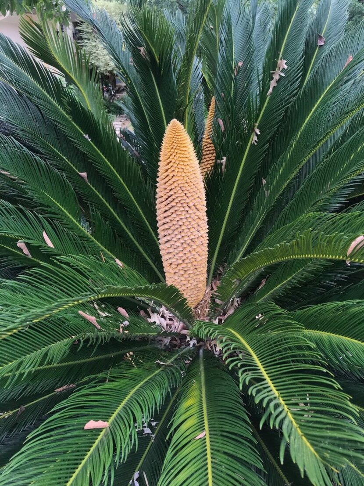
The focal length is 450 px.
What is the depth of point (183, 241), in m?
1.317
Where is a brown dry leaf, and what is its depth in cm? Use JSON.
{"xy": [276, 75], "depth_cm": 134.5}
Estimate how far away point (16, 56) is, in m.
1.407
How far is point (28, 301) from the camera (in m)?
0.883
